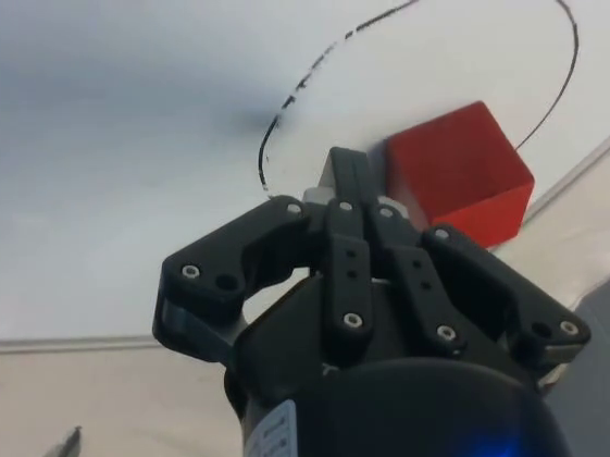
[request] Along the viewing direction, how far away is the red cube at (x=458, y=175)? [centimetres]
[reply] about 29.0 centimetres
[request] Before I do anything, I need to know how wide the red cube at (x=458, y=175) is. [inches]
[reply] about 1.9 inches
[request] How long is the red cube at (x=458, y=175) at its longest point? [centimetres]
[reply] about 6.9 centimetres
